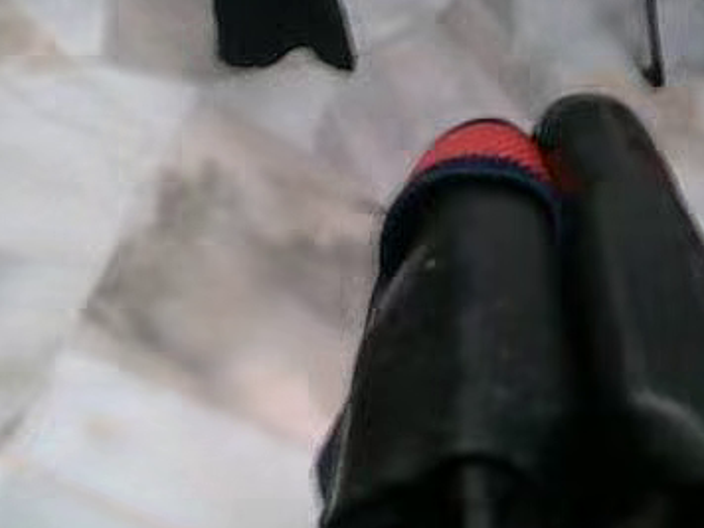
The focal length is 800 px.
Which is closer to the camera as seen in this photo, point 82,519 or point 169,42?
point 82,519

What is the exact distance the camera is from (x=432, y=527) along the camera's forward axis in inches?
2.66

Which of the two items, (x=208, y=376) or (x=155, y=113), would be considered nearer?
(x=208, y=376)

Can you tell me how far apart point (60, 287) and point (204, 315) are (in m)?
0.159

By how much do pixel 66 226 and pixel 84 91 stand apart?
204 millimetres

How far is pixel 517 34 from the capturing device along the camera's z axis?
1080 millimetres

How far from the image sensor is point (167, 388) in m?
0.824

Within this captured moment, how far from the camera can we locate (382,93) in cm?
102.1

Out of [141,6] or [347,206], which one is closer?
[347,206]

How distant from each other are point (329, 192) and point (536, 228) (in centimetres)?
88.0

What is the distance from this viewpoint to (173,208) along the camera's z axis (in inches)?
36.80

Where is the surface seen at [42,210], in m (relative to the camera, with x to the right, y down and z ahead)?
(-0.347, -0.062, 0.937)

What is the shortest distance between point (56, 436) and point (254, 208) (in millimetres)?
310

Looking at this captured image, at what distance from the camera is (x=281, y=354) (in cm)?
83.8

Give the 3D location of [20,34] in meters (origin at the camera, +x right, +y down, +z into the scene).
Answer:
(-0.436, -0.305, 1.083)

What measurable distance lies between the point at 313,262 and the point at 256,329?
0.324 feet

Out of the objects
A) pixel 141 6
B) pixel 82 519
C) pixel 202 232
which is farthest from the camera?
pixel 141 6

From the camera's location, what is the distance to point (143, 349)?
2.775 ft

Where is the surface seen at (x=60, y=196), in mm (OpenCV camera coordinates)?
(-331, -79, 946)

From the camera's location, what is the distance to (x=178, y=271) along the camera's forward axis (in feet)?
2.926

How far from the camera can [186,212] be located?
0.931 meters

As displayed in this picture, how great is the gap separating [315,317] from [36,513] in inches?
12.19

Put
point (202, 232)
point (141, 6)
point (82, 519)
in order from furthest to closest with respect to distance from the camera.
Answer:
point (141, 6), point (202, 232), point (82, 519)
